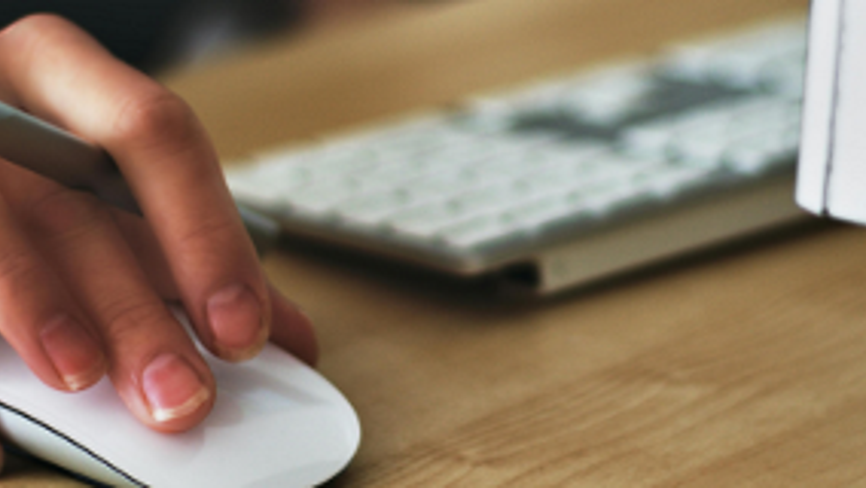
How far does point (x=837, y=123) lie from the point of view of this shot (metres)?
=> About 0.545 metres
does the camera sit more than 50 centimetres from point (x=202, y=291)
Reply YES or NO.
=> YES
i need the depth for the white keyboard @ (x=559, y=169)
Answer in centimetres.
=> About 89.3 centimetres
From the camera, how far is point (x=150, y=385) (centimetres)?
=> About 62.8 centimetres
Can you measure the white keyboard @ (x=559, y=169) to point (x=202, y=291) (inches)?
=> About 10.5 inches
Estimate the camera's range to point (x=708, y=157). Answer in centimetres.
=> About 89.1 centimetres
